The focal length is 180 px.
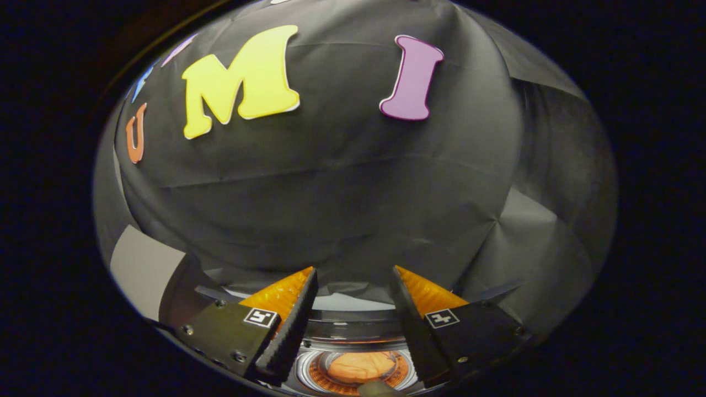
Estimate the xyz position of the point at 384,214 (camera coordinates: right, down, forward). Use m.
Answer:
(0.085, 0.050, 0.562)

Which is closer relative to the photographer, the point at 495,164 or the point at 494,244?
the point at 495,164

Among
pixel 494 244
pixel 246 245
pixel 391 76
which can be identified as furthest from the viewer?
pixel 246 245

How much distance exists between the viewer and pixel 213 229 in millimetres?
517

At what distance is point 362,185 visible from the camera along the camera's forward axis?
48.9 cm

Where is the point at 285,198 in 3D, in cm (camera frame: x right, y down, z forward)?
(-20.6, -0.7, 47.9)

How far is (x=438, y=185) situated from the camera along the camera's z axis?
489 mm

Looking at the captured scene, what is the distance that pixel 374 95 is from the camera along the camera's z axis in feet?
1.11

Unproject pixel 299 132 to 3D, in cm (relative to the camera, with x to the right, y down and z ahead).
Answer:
(-13.6, -18.3, 37.1)

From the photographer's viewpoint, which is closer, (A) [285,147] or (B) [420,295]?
(B) [420,295]

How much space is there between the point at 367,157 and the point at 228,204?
46.4 cm

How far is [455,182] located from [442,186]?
0.142ft

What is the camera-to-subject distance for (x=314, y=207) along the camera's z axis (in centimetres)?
51.1

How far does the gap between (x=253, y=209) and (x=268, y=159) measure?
20.3 cm

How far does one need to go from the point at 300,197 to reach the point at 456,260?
597mm

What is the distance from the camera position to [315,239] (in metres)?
0.59

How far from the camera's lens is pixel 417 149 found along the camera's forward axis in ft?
1.46

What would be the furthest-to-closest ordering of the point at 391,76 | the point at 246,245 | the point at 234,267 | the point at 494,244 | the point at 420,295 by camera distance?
1. the point at 234,267
2. the point at 246,245
3. the point at 494,244
4. the point at 391,76
5. the point at 420,295

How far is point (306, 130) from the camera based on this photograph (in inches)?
14.61

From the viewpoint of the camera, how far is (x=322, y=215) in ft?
1.75

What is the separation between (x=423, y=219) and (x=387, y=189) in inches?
7.09

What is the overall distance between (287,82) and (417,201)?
0.52 meters

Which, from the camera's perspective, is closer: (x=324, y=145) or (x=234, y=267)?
(x=324, y=145)
